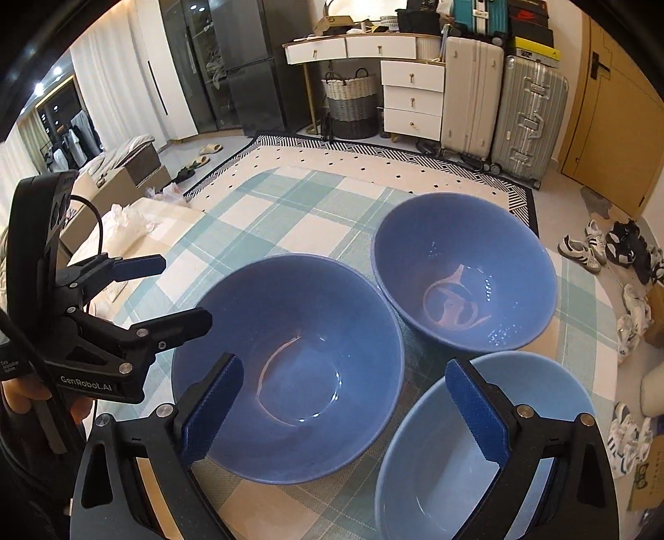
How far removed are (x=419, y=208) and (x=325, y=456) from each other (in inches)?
9.28

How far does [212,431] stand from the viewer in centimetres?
7.5

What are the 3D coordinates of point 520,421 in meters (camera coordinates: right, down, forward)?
(0.058, 0.044, 0.061)

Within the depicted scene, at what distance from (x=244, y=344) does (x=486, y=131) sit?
1.58 m

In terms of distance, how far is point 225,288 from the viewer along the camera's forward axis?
0.21 m

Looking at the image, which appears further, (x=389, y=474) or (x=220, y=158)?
(x=220, y=158)

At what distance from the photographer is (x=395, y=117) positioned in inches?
52.93

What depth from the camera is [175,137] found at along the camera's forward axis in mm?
2431

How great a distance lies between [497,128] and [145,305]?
66.37 inches

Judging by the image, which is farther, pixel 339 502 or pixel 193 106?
pixel 193 106

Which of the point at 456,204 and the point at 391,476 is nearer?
the point at 391,476

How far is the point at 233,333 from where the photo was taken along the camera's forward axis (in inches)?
8.56

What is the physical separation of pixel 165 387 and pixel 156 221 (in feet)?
2.08

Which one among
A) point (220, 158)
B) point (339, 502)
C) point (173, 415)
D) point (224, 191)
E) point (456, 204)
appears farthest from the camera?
point (220, 158)

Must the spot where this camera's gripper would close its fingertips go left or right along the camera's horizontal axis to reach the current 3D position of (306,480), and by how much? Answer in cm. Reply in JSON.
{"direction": "left", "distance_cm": 2.4}

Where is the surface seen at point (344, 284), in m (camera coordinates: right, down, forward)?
(-0.001, -0.002, 0.206)

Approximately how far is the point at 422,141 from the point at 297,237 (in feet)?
4.90

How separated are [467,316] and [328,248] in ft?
0.65

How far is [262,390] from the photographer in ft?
0.74

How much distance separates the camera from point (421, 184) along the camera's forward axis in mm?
1213

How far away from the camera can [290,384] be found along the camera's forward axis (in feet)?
0.75

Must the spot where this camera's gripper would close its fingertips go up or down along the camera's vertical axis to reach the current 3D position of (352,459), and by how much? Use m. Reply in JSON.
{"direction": "down", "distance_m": 0.065}

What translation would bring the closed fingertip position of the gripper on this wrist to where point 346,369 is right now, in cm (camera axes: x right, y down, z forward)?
(0.1, 3.7, 9.4)

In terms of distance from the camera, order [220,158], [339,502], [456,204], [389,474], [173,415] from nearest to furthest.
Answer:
[173,415], [389,474], [339,502], [456,204], [220,158]

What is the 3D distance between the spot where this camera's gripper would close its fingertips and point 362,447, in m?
0.06

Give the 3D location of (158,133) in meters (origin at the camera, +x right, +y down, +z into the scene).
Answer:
(-2.589, -2.143, 2.319)

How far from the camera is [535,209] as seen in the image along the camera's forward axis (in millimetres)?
1063
